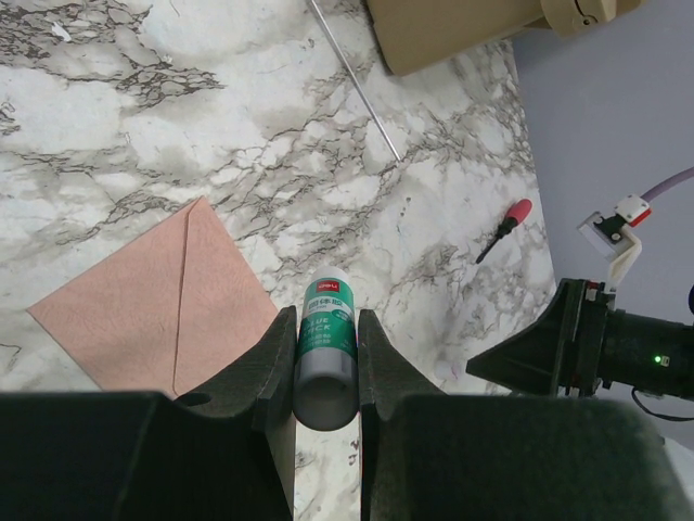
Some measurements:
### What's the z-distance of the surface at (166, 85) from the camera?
It's about 25.4cm away.

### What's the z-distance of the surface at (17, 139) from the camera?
Estimated at 19.9cm.

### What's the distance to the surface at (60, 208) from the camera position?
The surface at (60, 208) sits about 20.9cm away.

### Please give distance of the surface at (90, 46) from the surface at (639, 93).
69.1cm

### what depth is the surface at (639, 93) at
Somewhere near 61.0cm.

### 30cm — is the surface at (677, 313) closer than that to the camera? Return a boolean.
false

